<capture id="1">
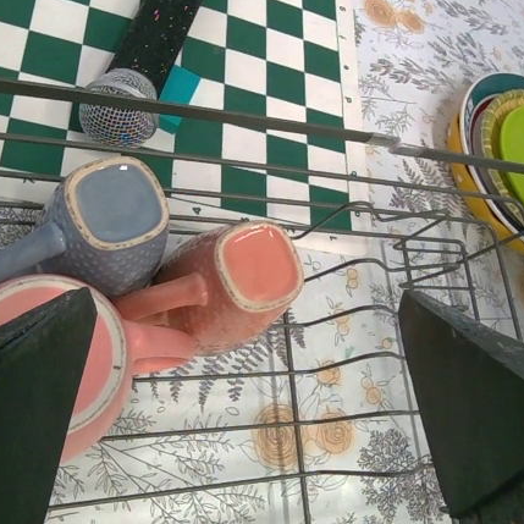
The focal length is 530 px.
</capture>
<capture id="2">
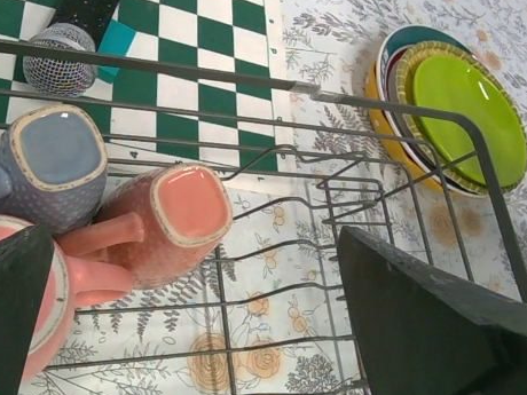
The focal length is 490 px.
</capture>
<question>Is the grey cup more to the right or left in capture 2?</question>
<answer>Left</answer>
